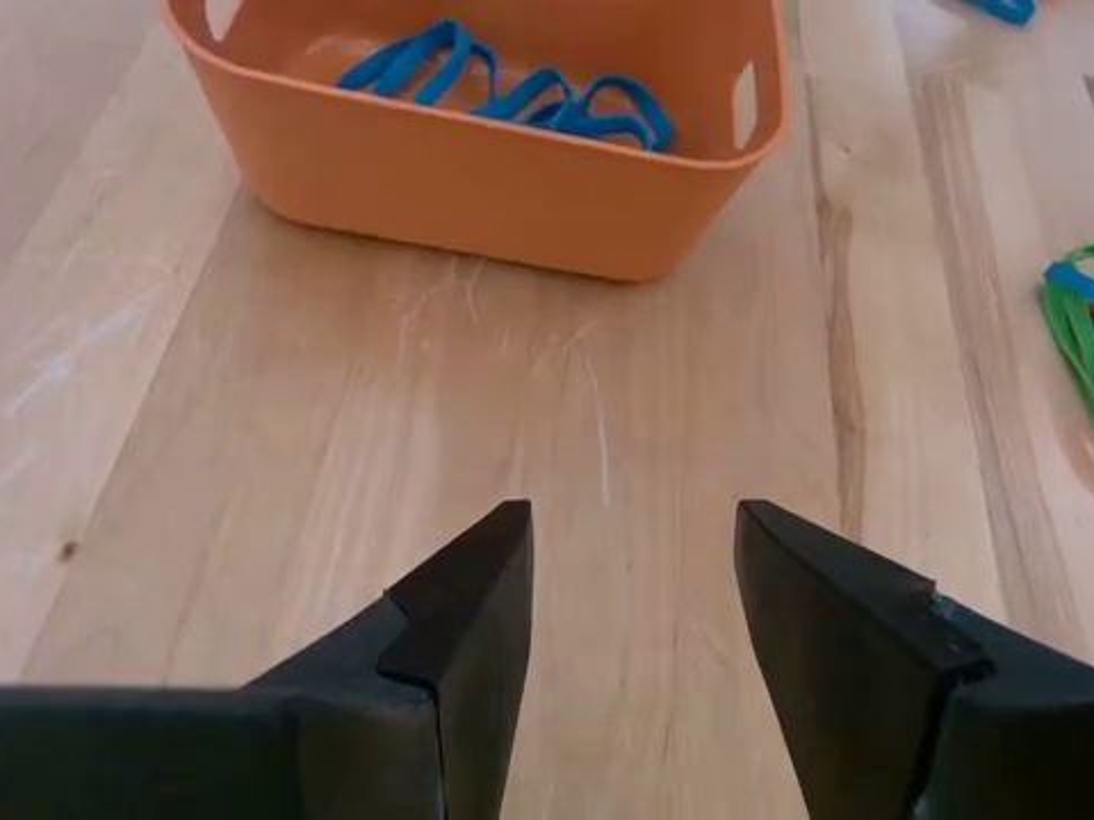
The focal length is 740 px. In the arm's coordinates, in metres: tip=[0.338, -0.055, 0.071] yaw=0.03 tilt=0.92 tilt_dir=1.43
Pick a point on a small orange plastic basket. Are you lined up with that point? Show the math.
Small orange plastic basket: pixel (374, 167)
Going straight down, the gripper lands at: (541, 663)
Error right in the picture ~ -0.052 m
Error up in the picture ~ 0.107 m
Picture right, in the arm's axes = (cos(yaw), sin(yaw)) = (cos(0.03), sin(0.03)) = (1.000, 0.030)
Picture up, in the arm's axes = (-sin(yaw), cos(yaw)) = (-0.030, 1.000)
Move = error right * picture right + error up * picture up = -0.052 * (1.000, 0.030) + 0.107 * (-0.030, 1.000) = (-0.055, 0.105) m
Target = tip + move = (0.338, -0.055) + (-0.055, 0.105) = (0.283, 0.050) m
Distance to move = sqrt((-0.055)**2 + 0.105**2) = 0.119 m
Lined up (within 0.02 m)? 0.119 >= 0.02, so no
